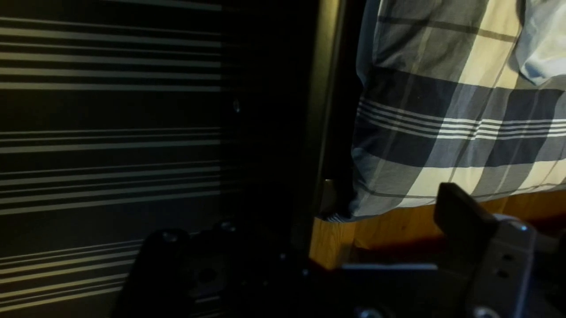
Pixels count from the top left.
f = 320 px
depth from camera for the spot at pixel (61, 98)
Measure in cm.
20.9 centimeters.

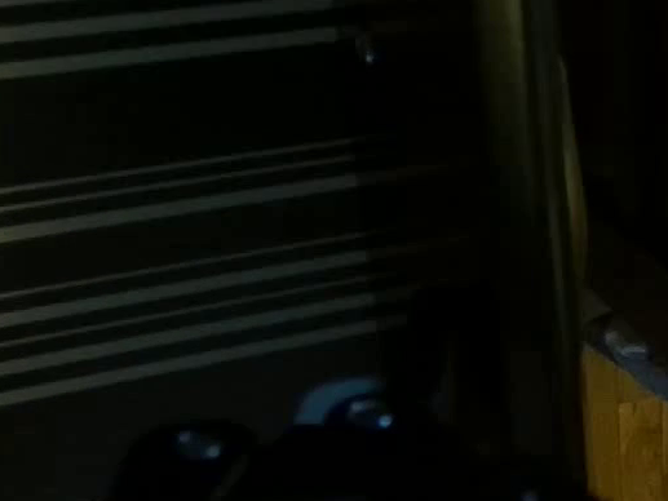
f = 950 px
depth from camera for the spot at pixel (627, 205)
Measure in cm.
85.1 centimeters.

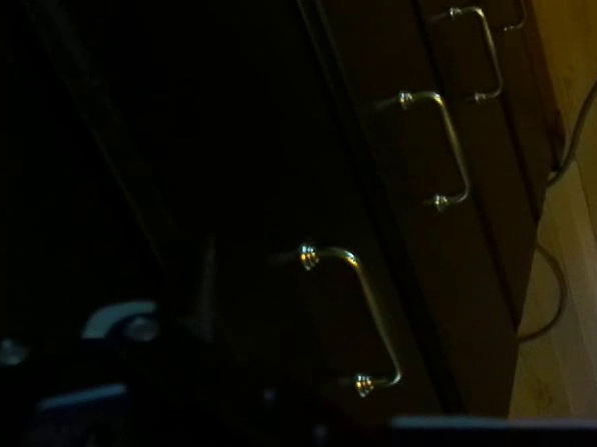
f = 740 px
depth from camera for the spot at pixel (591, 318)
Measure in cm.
142.2 centimeters.

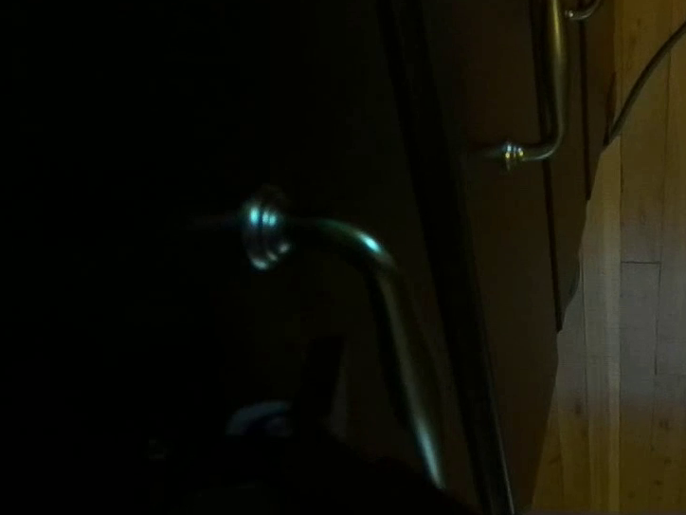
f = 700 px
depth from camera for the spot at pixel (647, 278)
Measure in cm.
113.0 centimeters.

